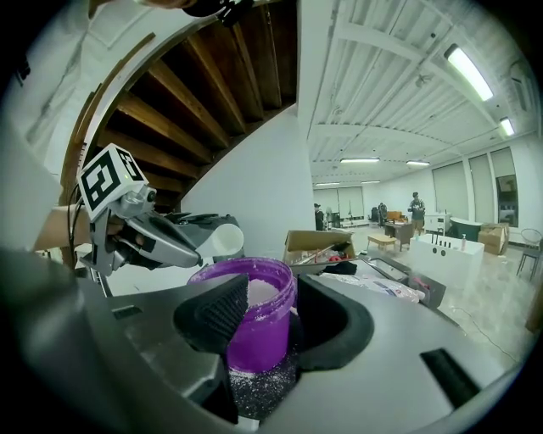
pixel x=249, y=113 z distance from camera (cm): 126
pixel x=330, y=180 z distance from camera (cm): 397
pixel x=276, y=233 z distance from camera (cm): 156
